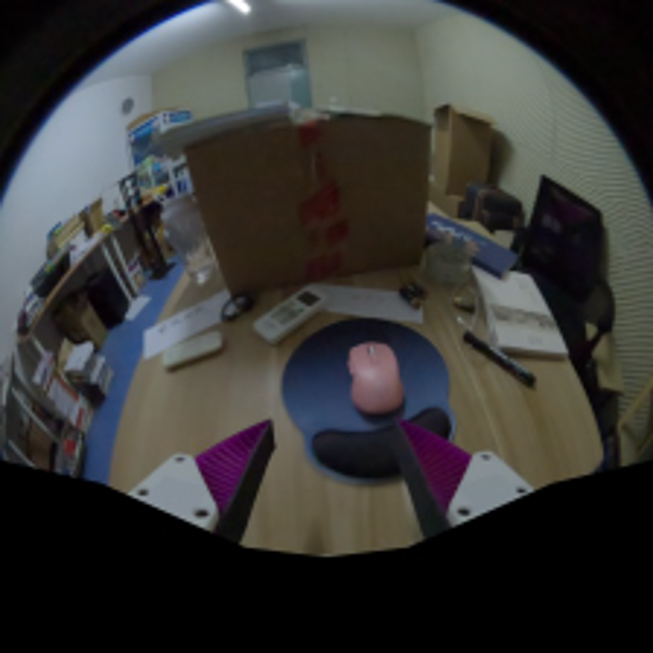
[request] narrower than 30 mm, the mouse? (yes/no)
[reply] no
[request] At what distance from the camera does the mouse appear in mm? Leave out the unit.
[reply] 282
